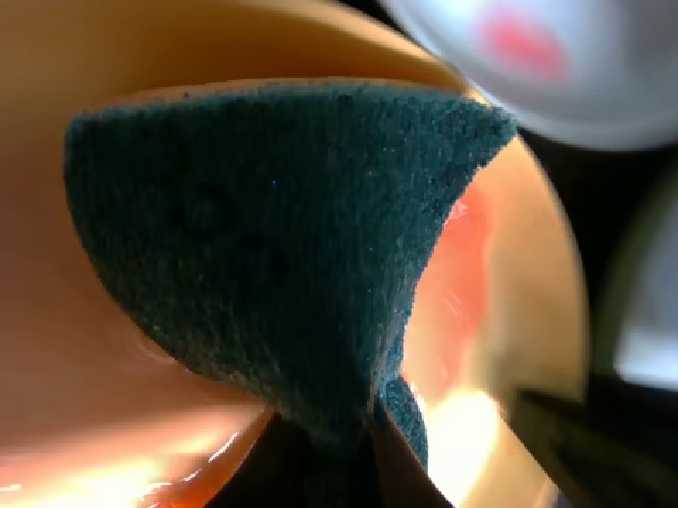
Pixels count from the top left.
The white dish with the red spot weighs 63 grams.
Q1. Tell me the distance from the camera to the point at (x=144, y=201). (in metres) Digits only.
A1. 0.076

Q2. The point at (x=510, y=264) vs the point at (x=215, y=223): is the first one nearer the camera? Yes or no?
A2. No

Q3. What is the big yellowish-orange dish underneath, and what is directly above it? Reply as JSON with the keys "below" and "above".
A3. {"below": "yellowish-orange dish", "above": "dark teal sponge or cloth"}

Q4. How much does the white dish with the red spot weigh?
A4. 63 grams

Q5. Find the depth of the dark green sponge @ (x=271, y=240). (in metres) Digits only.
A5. 0.076

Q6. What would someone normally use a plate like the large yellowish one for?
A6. serving or eating food

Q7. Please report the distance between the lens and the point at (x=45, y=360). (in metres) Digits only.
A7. 0.090

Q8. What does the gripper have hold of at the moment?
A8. a dark teal sponge or cloth

